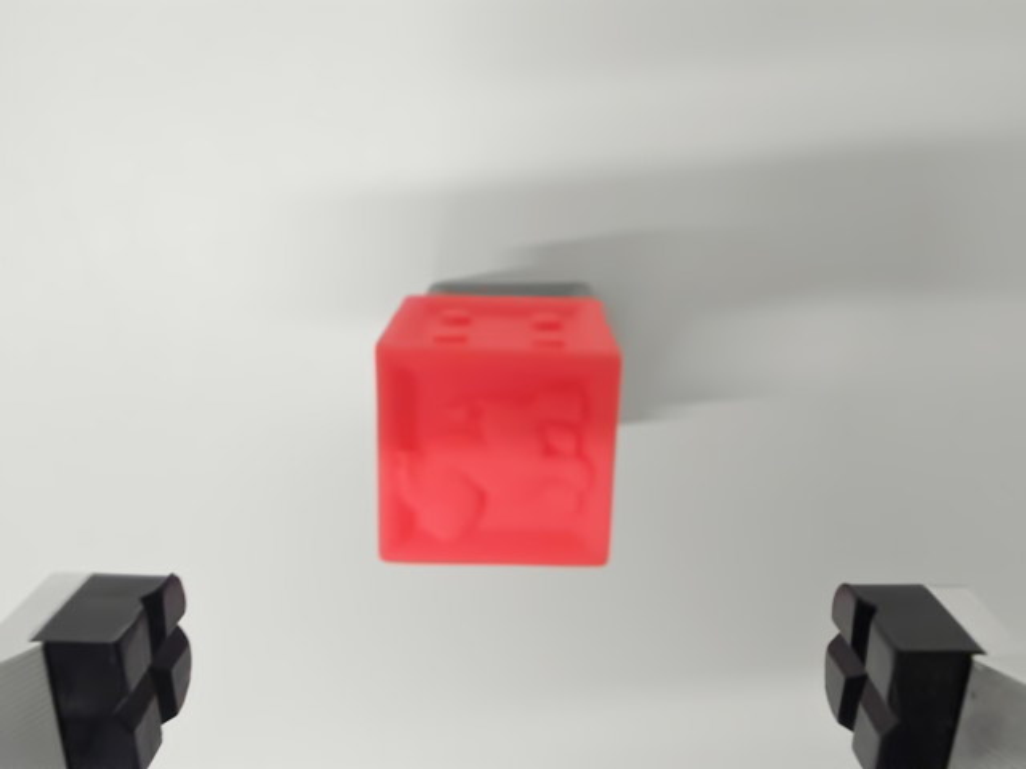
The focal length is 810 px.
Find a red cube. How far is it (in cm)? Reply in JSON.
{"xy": [497, 385], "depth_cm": 18.0}
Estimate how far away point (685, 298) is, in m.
0.279
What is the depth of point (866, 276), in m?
0.277
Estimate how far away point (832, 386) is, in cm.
28.7
